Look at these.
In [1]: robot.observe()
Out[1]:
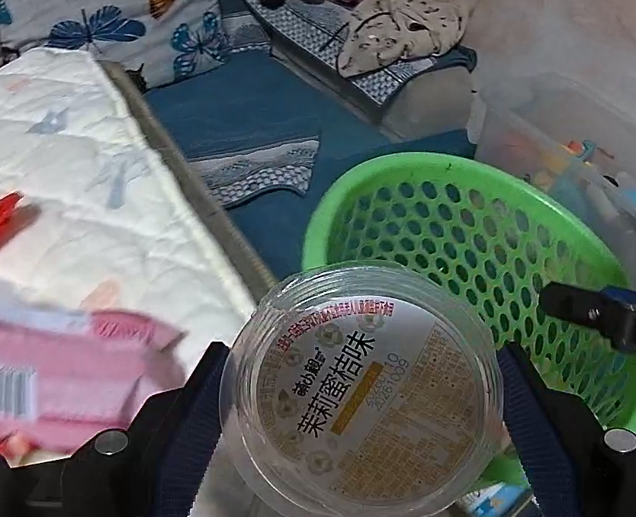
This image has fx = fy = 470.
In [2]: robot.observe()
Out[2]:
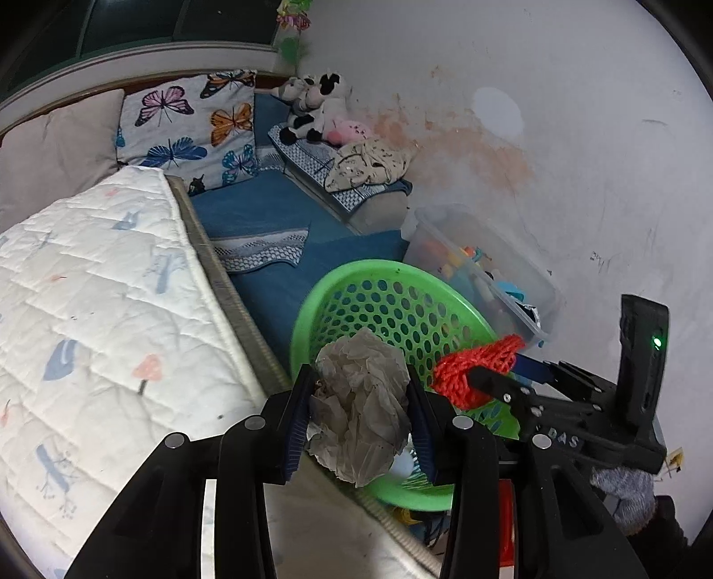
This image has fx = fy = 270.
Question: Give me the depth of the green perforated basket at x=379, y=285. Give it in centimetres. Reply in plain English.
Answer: Maybe 33.5 centimetres.

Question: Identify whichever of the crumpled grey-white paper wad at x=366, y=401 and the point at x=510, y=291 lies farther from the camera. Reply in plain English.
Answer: The farther one is the point at x=510, y=291.

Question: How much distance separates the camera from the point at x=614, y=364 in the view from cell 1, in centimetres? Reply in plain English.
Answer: It's roughly 30.3 centimetres from the lens.

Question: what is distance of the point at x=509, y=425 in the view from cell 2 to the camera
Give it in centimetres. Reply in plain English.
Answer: Looks like 25.1 centimetres.

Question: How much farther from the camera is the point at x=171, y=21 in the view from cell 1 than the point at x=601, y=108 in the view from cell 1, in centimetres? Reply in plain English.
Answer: I'd say 24.9 centimetres.

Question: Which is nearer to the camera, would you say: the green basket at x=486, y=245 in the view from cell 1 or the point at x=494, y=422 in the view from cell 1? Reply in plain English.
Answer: The point at x=494, y=422 in the view from cell 1 is closer to the camera.

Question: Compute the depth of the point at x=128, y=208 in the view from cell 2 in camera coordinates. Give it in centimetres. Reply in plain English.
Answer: It's roughly 25.8 centimetres from the lens.

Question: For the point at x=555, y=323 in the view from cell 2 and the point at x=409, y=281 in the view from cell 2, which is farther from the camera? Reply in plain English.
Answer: The point at x=555, y=323 in the view from cell 2 is more distant.

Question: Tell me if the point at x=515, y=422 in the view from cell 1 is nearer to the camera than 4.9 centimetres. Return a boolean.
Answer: false

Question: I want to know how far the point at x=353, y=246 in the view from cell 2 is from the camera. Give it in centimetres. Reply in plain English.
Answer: Looks like 87.3 centimetres.

